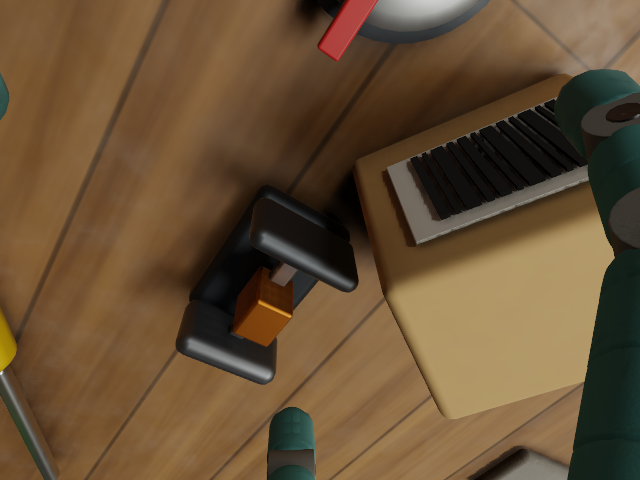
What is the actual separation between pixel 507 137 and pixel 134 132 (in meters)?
0.262

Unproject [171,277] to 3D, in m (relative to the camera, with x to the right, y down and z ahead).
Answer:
(-0.136, 0.034, 0.417)

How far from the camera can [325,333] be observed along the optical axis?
0.465 metres

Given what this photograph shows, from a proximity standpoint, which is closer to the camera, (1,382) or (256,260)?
(256,260)

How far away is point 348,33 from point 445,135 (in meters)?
0.100

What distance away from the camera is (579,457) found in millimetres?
65

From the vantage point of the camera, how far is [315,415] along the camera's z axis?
1.770 ft

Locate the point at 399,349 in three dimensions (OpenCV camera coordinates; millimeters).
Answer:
(85, 116, 483)

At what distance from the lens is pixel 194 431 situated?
546 mm

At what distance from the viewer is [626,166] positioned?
0.099 meters

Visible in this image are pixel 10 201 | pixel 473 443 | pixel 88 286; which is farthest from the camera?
pixel 473 443

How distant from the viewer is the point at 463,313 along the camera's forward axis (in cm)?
23.5

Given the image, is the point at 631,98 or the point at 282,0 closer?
the point at 631,98

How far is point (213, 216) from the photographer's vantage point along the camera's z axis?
383 mm

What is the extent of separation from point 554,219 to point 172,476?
1.919 ft

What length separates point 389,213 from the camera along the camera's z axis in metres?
0.276

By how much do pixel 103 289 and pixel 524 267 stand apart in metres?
0.362

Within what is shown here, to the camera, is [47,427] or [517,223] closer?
[517,223]

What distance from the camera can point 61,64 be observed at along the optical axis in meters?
0.312

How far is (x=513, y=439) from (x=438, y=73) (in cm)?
48.6

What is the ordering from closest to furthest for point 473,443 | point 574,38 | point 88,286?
point 574,38 → point 88,286 → point 473,443

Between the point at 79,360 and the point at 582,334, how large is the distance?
45.7 cm

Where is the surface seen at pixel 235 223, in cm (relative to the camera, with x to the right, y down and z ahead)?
(-6.9, -1.4, 37.3)
